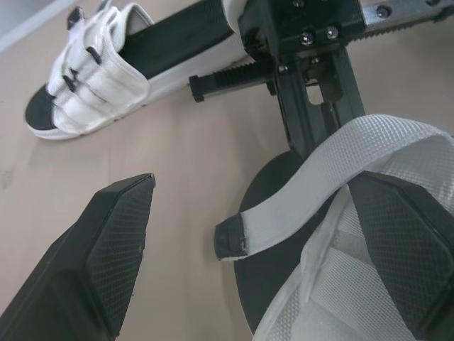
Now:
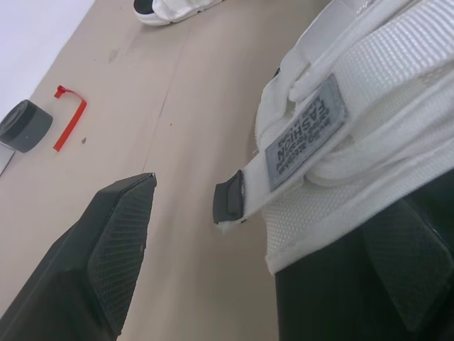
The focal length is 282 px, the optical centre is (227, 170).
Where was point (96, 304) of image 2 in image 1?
on the gripper
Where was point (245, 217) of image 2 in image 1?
moved
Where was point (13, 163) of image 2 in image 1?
out of view
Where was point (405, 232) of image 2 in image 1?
on the gripper
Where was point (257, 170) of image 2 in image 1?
moved
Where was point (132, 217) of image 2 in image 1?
on the gripper
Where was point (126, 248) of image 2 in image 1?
on the gripper
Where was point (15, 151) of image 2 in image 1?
out of view
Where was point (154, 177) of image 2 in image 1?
on the gripper
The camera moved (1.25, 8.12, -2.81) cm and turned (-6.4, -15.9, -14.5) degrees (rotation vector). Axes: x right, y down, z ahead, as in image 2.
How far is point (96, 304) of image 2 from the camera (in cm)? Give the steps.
Match in image 1: it moves with the camera, so can't triangulate
Depth ≈ 6.0 cm
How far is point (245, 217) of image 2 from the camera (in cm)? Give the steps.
Match in image 1: it moved, so can't triangulate
Depth ≈ 8.7 cm
